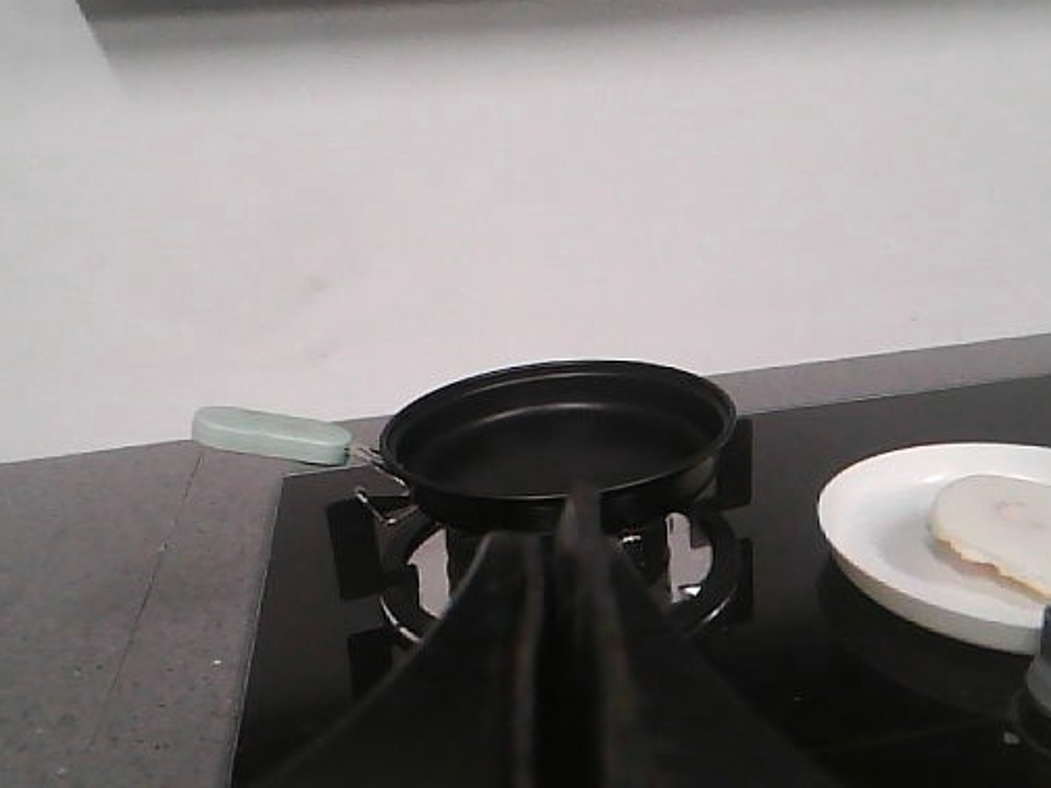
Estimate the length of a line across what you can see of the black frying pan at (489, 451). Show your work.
Actual size ≈ 15.7 cm
Edge pixels: (380, 446), (722, 446)
Size in pixels = 722 - 380 = 342 px
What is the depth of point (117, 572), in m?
0.558
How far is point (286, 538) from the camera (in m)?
0.576
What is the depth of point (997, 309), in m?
0.829
